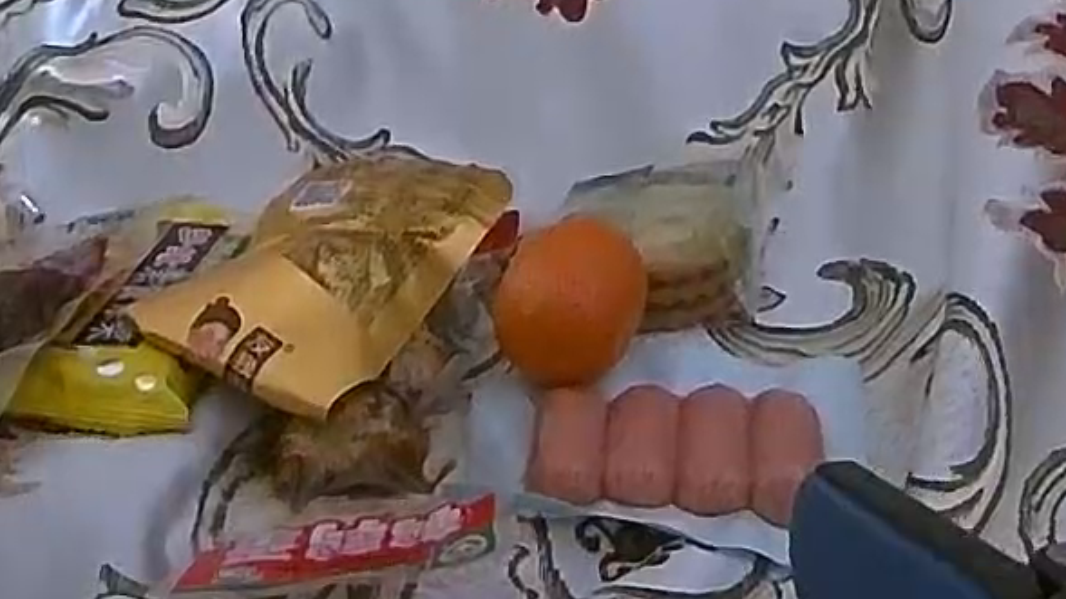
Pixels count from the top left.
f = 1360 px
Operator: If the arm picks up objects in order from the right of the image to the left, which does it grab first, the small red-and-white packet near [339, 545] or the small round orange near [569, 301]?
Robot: The small round orange
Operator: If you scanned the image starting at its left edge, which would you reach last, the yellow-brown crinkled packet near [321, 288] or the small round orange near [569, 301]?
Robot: The small round orange
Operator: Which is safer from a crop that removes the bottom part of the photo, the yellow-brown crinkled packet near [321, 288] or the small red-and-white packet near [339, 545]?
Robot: The yellow-brown crinkled packet
